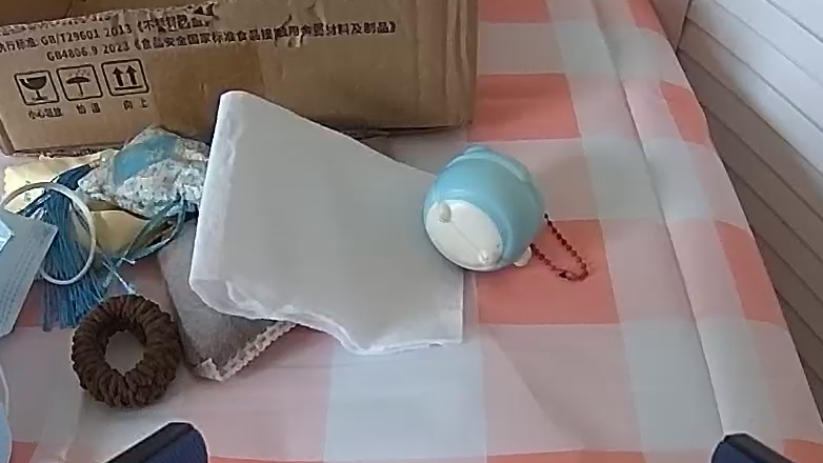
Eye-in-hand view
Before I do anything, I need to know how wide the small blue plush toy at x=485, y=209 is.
Around 4.4 cm.
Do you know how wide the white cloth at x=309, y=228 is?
Around 10.6 cm.
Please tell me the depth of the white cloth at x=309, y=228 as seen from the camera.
Around 29.1 cm.
